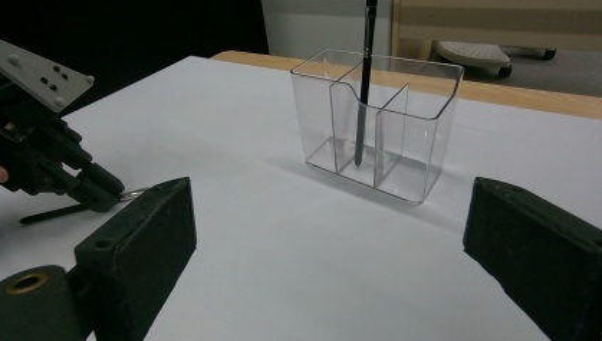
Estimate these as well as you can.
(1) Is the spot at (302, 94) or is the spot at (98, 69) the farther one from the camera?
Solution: the spot at (98, 69)
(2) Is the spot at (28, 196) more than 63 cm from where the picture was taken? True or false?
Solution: false
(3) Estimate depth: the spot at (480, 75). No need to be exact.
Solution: 166 cm
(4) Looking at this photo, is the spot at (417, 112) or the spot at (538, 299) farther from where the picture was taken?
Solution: the spot at (417, 112)
